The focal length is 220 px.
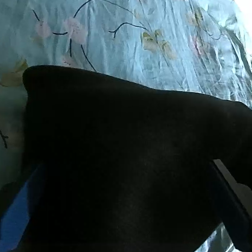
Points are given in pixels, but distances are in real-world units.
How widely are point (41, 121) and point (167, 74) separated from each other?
0.668 ft

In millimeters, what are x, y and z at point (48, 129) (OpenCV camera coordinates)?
(-48, 3, 133)

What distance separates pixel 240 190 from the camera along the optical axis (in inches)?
3.39

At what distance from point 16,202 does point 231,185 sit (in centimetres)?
9.1

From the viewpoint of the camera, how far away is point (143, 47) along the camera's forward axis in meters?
0.269

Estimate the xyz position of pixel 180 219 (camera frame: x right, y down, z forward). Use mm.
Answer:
(39, 68, 151)

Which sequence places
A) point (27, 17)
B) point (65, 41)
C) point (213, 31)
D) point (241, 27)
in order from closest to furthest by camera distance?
point (27, 17), point (65, 41), point (213, 31), point (241, 27)

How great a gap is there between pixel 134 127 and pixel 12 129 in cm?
8.0

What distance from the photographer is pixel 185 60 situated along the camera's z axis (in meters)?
0.349

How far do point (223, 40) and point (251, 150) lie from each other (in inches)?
16.74

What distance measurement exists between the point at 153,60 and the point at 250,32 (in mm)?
798

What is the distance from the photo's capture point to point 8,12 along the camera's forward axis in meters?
0.144

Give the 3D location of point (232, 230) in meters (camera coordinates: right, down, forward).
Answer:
(0.044, 0.046, 0.080)

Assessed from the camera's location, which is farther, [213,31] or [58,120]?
[213,31]

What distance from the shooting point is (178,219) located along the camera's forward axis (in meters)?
0.150

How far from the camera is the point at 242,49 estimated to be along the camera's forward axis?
629 millimetres

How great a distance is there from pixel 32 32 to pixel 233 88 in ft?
1.446

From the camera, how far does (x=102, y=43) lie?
216 millimetres

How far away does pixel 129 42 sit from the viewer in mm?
249

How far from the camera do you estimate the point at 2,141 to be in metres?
0.128

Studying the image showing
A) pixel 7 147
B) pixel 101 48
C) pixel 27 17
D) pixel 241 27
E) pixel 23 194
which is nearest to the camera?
pixel 23 194

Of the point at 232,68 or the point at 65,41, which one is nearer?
the point at 65,41

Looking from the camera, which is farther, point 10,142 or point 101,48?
point 101,48
